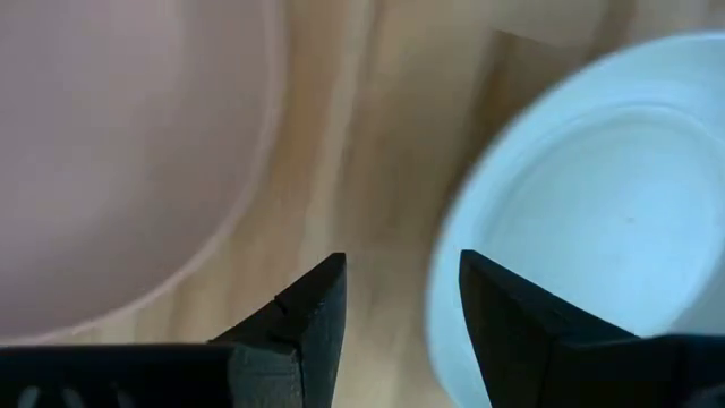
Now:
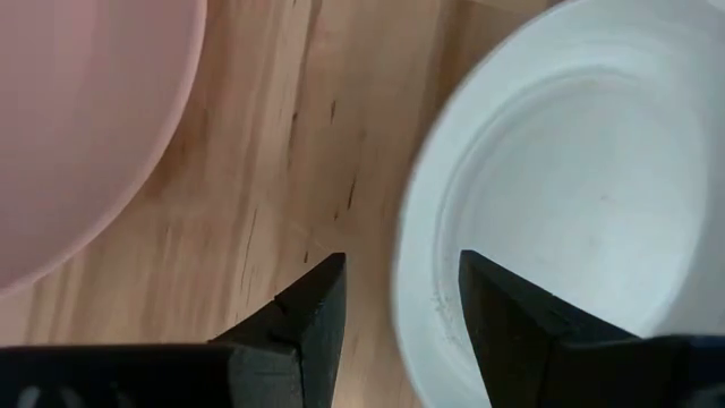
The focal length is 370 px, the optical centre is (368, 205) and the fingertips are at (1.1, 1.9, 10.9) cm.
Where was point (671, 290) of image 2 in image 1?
[686, 301]
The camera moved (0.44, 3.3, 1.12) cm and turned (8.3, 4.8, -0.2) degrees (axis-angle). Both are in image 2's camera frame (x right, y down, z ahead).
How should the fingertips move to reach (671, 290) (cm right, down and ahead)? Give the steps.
Same point in image 1: (686, 301)
Lens distortion: small
Corrected for the turn = (686, 301) rotated by (-8.3, -4.8, 0.2) degrees = (649, 353)
Parallax in y = 353 - 290 = 63 px
Pixels from centre = 353 - 205 = 148 px
Depth = (focal length · move down - pixels from centre · move ahead) / parallax = (370 · 3.3 - 148 · 1.12) / 63 = (1221 - 165.76) / 63 = 1055.24 / 63 = 16.7 cm
Right of the camera ≈ 13.9 cm
Down from the camera ≈ 3.9 cm
Offset = (right, down, depth) - fingertips = (13.9, 3.9, 16.7) - (1.1, 1.9, 10.9) = (12.8, 2.0, 5.8) cm
Between the fingers? no
